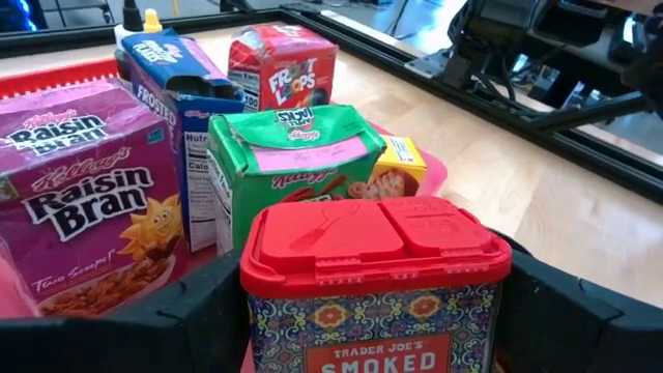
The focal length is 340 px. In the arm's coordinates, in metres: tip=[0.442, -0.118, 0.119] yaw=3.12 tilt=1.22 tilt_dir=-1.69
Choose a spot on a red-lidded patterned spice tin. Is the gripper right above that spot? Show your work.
Red-lidded patterned spice tin: pixel (375, 271)
Where the gripper would land: (365, 248)
Offset right in the image: about -0.008 m, ignoring height (the point only appears right of the landing spot because of the viewpoint)
Offset up in the image: about -0.028 m
Image right, in the arm's axes = (cos(yaw), sin(yaw)) = (cos(3.12), sin(3.12)) = (-1.000, 0.022)
Image up, in the arm's axes = (-sin(yaw), cos(yaw)) = (-0.022, -1.000)
Move = offset right * image right + offset up * image up = -0.008 * (-1.000, 0.022) + (-0.028) * (-0.022, -1.000) = (0.009, 0.028) m
New position = tip + move = (0.442, -0.118) + (0.009, 0.028) = (0.451, -0.090) m
Distance to move = sqrt(0.009^2 + 0.028^2) = 0.029 m
Lined up (within 0.02 m)? 0.029 >= 0.02, so no
